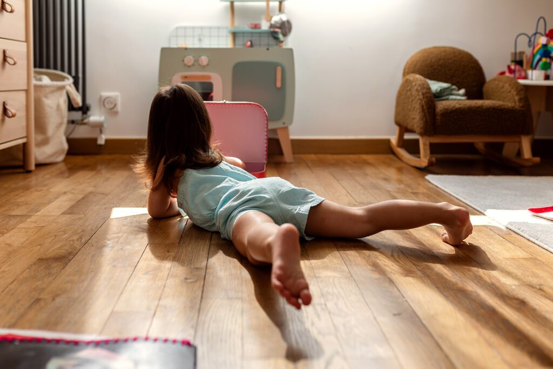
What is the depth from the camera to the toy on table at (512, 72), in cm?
305.9
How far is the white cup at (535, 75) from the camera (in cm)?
293.4
